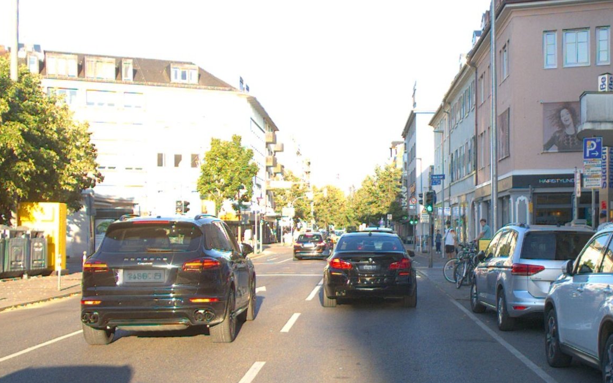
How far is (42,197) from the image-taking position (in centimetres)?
3247

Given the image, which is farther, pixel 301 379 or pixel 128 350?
pixel 128 350

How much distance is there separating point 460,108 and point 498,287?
4584cm

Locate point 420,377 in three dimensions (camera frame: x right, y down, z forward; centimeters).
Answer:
(119, 186, 888)

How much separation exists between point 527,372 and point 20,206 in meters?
25.0

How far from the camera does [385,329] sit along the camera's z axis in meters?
13.2

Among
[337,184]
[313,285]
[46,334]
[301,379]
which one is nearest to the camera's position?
[301,379]

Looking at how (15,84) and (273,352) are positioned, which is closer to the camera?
(273,352)

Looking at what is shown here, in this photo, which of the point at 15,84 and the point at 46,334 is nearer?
the point at 46,334

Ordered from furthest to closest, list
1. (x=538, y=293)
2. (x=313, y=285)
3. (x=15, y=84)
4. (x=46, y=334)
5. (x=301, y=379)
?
1. (x=15, y=84)
2. (x=313, y=285)
3. (x=46, y=334)
4. (x=538, y=293)
5. (x=301, y=379)

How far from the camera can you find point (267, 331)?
1306 centimetres

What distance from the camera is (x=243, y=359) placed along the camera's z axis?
10.3m

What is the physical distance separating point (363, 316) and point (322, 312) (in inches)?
34.9

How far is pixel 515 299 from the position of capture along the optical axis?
12801 mm

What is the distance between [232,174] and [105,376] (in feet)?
153

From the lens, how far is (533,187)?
3566 centimetres

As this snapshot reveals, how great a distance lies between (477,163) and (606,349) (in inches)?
1680

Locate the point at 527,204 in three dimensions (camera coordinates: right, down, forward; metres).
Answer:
(9.77, 0.55, 37.38)

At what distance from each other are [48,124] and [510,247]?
879 inches

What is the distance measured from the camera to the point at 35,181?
3136 centimetres

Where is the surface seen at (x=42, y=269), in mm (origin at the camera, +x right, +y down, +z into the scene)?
(-8744, 2501, 29667)

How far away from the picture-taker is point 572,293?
8945 mm

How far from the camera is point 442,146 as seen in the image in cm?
7194
